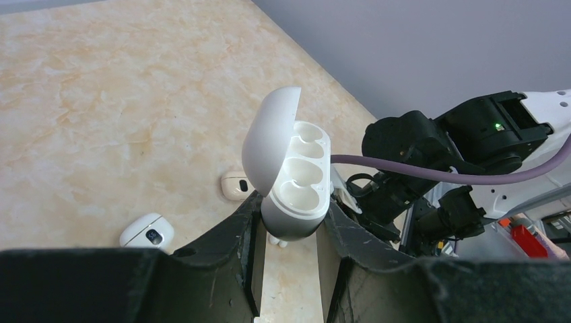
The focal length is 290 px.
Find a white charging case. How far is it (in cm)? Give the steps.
Location: (286, 148)
Opposite edges: (265, 97), (314, 230)
Size in pixels = √((314 − 265)² + (230 − 97)²) = 142 px
Actual size ≈ 5.7 cm
Distance = focal length × actual size ÷ size in pixels = 290 × 5.7 ÷ 142 = 11.6 cm
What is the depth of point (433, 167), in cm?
30.4
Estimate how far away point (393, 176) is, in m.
0.344
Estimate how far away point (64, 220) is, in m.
0.307
